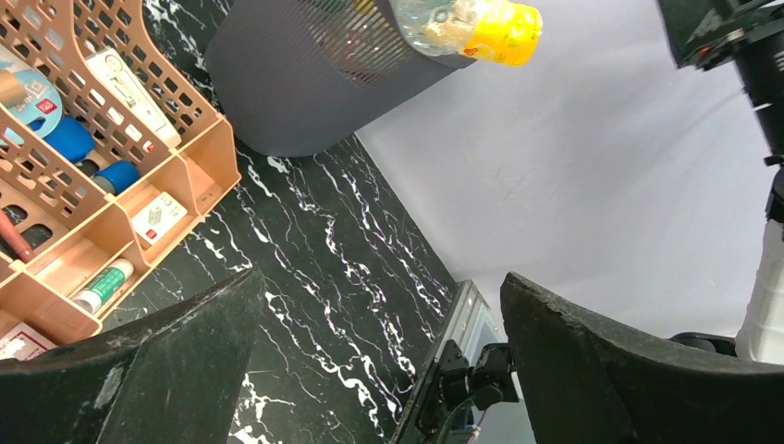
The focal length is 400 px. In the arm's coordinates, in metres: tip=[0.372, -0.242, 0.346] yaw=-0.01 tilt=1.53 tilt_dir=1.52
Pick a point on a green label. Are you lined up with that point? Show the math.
Green label: pixel (110, 279)
Spot straight below the gripper: (78, 405)
Gap right in the image: about -0.029 m (as if seen from straight overhead; perspective puts the point's pixel right of the landing spot)
Gap up in the image: about 0.086 m
Image right, in the arm's axes = (cos(yaw), sin(yaw)) = (cos(-0.01), sin(-0.01)) = (1.000, -0.010)
Image up, in the arm's axes = (-sin(yaw), cos(yaw)) = (0.010, 1.000)
Move = gap right * image right + gap up * image up = -0.029 * (1.000, -0.010) + 0.086 * (0.010, 1.000) = (-0.028, 0.086) m
Goal = tip + move = (0.372, -0.242) + (-0.028, 0.086) = (0.344, -0.156) m
Distance to move = sqrt((-0.028)^2 + 0.086^2) = 0.090 m
Lined up (within 0.02 m)? 0.090 >= 0.02, so no
